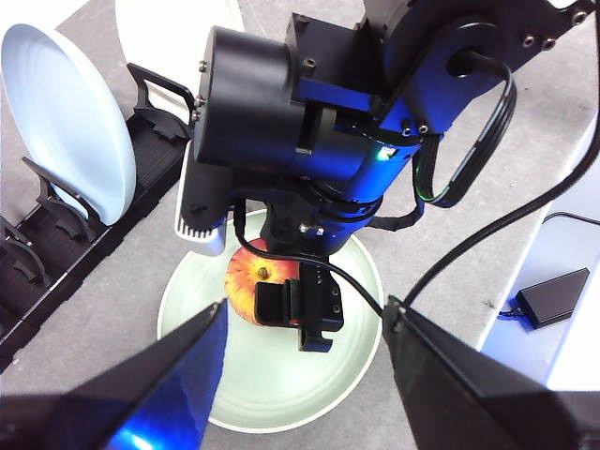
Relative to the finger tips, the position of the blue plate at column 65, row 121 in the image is higher.
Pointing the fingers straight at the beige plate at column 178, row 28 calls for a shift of 14.3 cm left and 11.1 cm up.
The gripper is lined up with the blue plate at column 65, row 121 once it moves 25.2 cm left and 1.8 cm up.
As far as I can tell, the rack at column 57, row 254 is 45.1 cm from the camera.
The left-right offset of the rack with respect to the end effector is 26.2 cm left.
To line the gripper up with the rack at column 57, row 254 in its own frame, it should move 26.2 cm left and 11.4 cm down.
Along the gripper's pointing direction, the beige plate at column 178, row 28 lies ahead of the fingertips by 41.0 cm.
